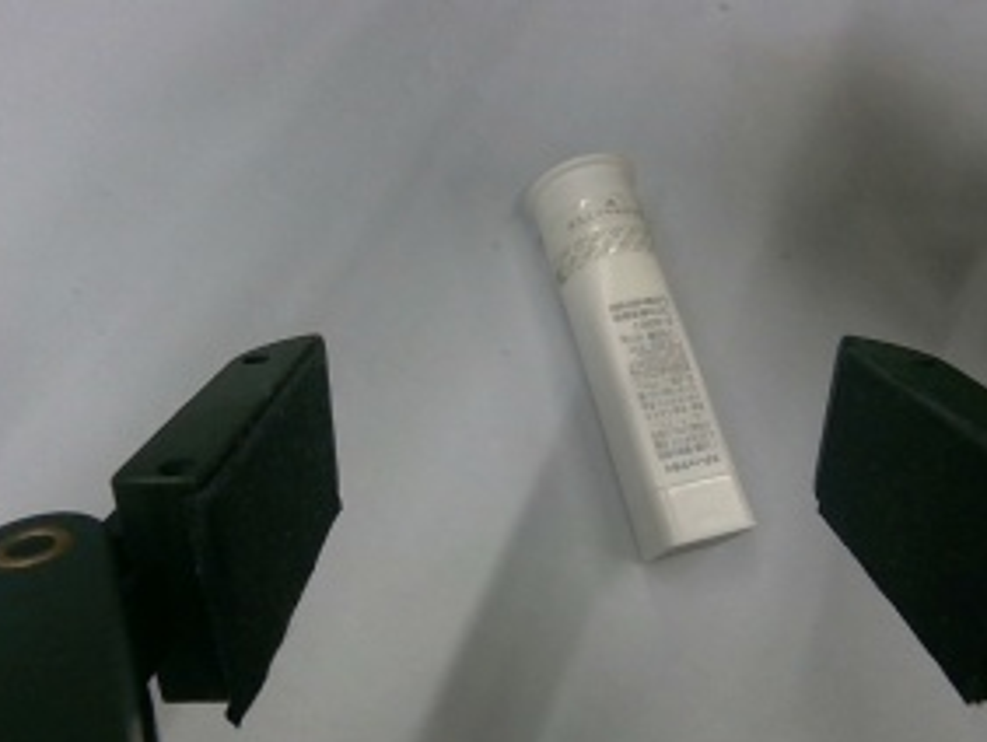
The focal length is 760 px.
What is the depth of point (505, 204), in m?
0.19
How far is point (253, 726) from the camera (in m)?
0.14
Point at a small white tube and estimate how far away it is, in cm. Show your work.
Location: (642, 376)
Edge pixels: (581, 370), (684, 336)
Size in the image = √((684 - 581)² + (370 - 336)²) = 108 px
True size ≈ 2.3 cm
Depth = focal length × true size / size in the image = 760 × 2.3 / 108 = 16.2 cm
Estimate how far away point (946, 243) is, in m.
0.20
